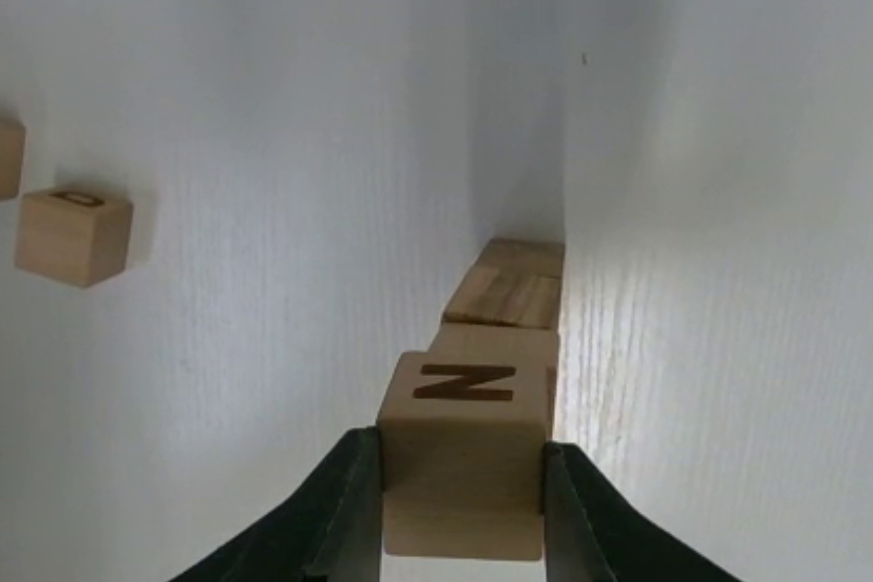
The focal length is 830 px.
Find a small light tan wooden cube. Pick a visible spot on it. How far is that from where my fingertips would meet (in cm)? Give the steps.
Where the fingertips would meet: pixel (461, 459), depth: about 14.9 cm
Small light tan wooden cube: pixel (458, 422), depth: about 14.2 cm
Forward = object depth - fingertip depth = 14.2 - 14.9 = -0.7 cm
Right of the fingertips: about 0.0 cm
Down from the fingertips: about -0.7 cm
Total distance = sqrt(forward^2 + right^2 + down^2) = sqrt((-0.7)^2 + 0.0^2 + (-0.7)^2) = 1.0 cm
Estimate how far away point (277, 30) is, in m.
0.307
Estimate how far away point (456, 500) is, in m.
0.148
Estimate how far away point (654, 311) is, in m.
0.323
